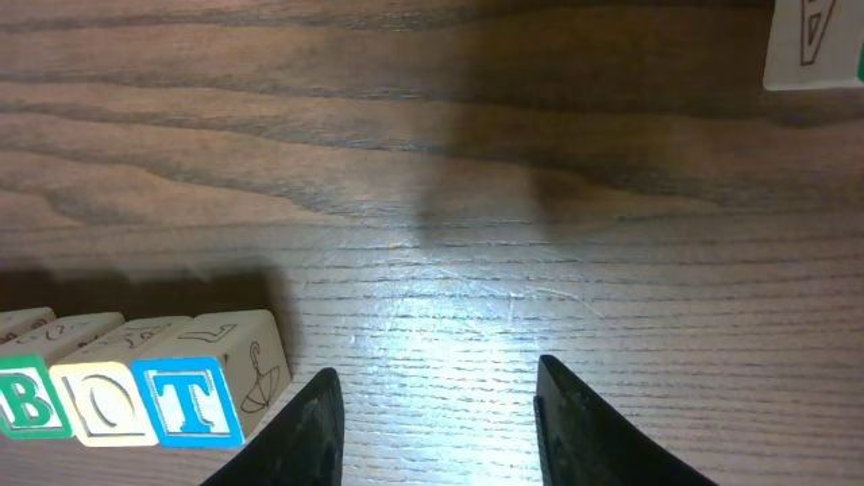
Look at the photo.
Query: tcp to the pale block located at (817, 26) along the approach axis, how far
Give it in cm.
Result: 2.4 cm
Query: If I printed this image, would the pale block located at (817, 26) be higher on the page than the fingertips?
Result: yes
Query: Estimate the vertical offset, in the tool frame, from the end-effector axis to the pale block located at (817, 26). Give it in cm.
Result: up 7.4 cm
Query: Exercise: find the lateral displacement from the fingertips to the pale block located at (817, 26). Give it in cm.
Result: right 7.6 cm
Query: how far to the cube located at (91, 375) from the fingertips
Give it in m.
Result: 0.106 m
